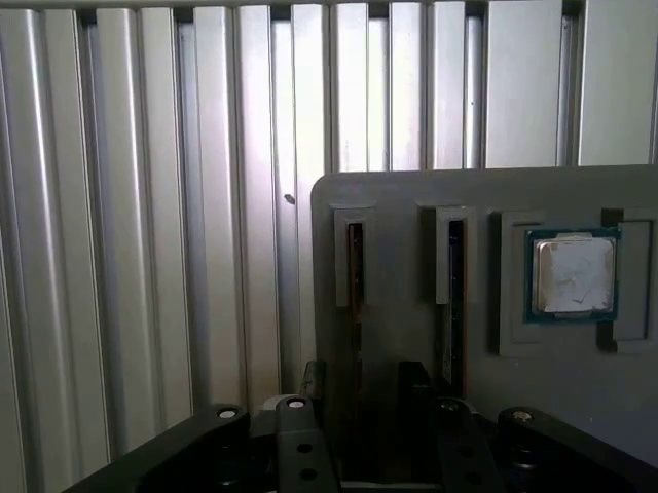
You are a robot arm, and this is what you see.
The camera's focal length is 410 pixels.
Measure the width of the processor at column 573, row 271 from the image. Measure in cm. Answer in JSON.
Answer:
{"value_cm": 3.5}
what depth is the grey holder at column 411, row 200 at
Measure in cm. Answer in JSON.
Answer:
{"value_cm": 16.4}
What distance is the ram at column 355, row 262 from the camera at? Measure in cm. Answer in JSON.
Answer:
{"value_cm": 15.7}
